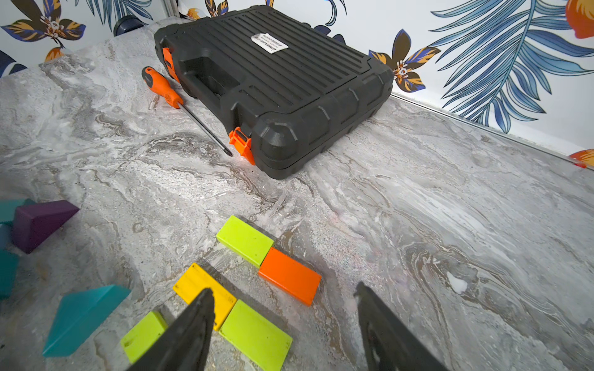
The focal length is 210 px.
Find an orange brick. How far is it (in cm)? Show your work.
Location: (289, 279)
Endpoints: (263, 261), (316, 292)
Size in pixels = √((316 − 263)² + (292 − 261)²) = 61 px
True size ≈ 6.1 cm
Distance from the camera = focal length × true size ÷ size in pixels = 210 × 6.1 ÷ 61 = 21.0 cm
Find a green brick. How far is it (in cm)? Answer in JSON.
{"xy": [256, 334], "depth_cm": 18.6}
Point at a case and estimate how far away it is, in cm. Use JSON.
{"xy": [273, 84], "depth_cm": 30.6}
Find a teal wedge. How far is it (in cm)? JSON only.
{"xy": [83, 317], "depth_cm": 17.7}
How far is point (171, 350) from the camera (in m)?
0.062
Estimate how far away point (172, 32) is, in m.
0.376
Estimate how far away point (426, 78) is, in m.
0.441
